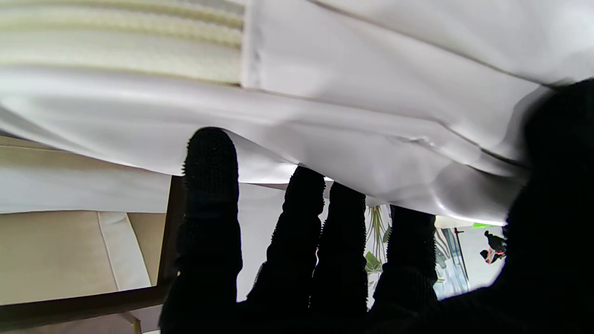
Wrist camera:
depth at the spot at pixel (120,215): 0.36m
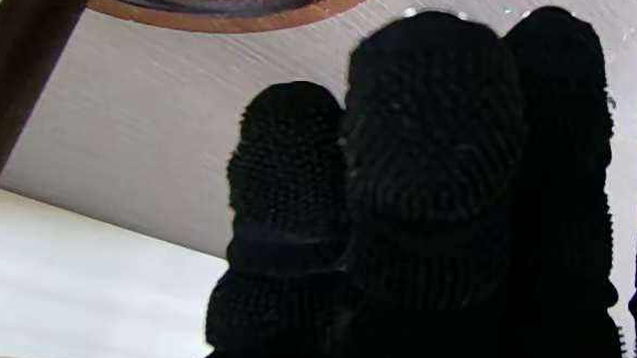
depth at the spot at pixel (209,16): 0.17m
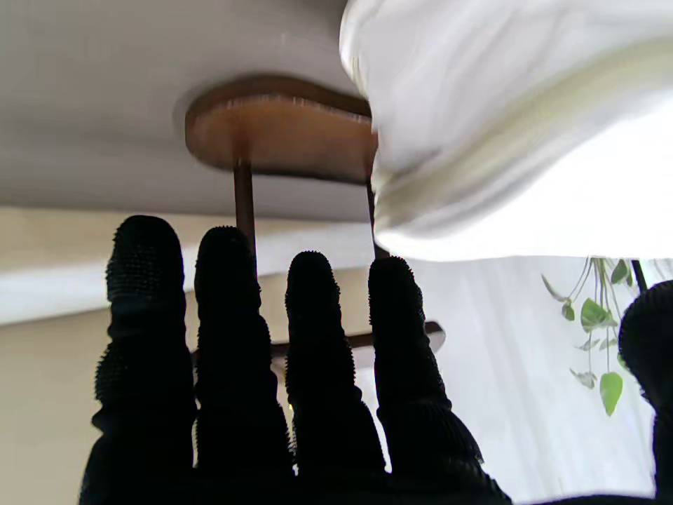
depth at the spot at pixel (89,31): 0.16m
